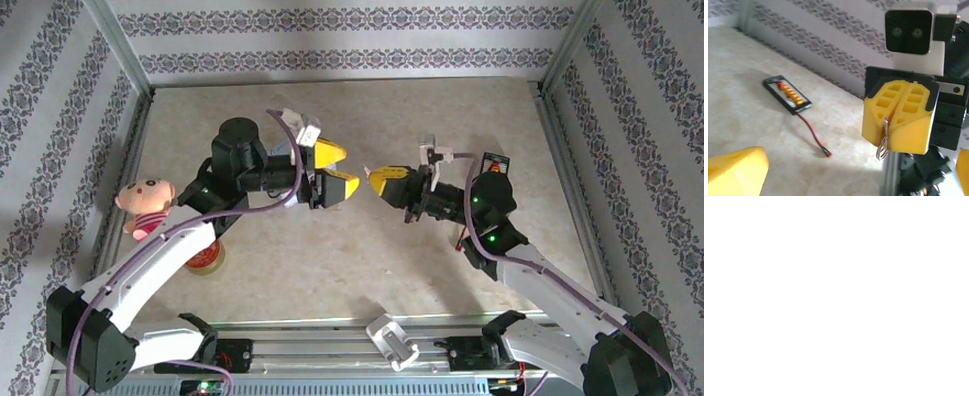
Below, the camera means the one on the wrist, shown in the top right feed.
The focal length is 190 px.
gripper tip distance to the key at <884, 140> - 3.5cm
